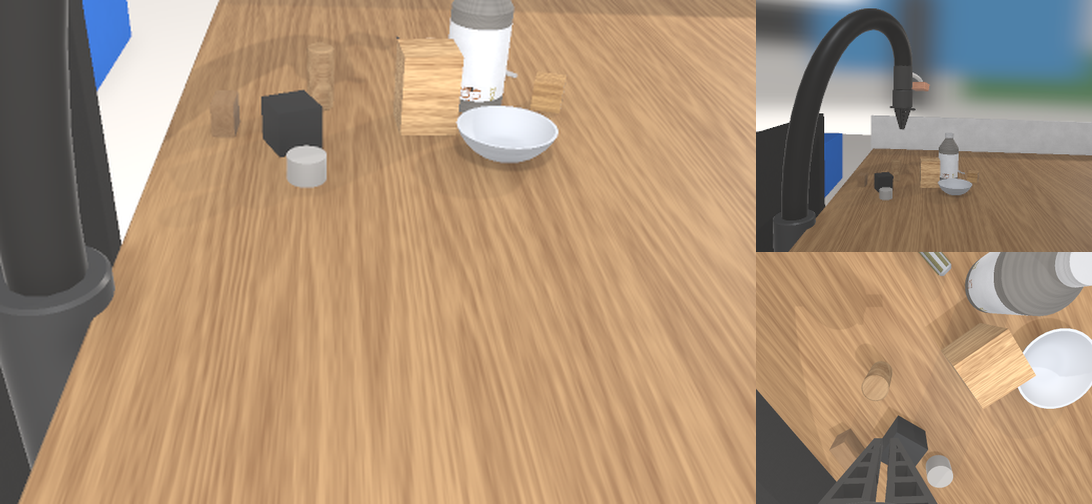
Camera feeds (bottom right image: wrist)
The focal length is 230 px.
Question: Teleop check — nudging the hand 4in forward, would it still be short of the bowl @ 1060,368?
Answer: Yes.

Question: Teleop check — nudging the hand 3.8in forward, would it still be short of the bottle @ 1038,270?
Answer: No.

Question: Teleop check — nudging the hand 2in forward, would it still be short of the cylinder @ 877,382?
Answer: Yes.

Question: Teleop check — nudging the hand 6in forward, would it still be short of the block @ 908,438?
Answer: No.

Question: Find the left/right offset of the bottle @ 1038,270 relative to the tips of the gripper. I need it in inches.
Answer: 3.9in right.

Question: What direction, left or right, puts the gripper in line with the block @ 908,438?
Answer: Right.

